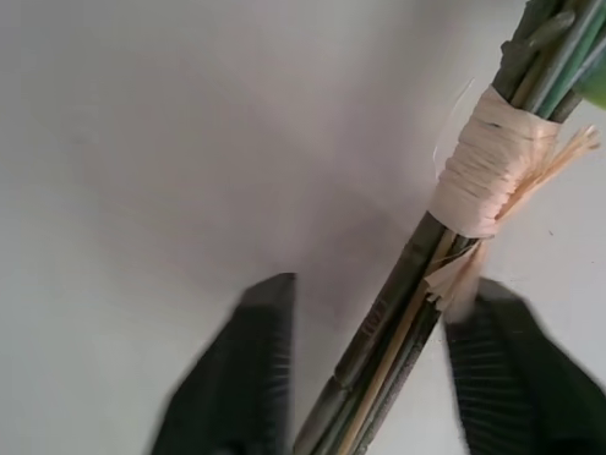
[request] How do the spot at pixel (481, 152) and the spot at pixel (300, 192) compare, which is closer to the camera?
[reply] the spot at pixel (481, 152)
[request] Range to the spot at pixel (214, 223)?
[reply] 109 millimeters
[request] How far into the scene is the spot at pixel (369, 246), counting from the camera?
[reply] 107 millimeters
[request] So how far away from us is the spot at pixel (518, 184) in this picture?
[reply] 77 millimeters
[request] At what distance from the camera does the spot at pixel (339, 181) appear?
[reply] 105 millimeters
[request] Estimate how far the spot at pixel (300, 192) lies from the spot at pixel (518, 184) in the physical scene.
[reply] 46 millimeters
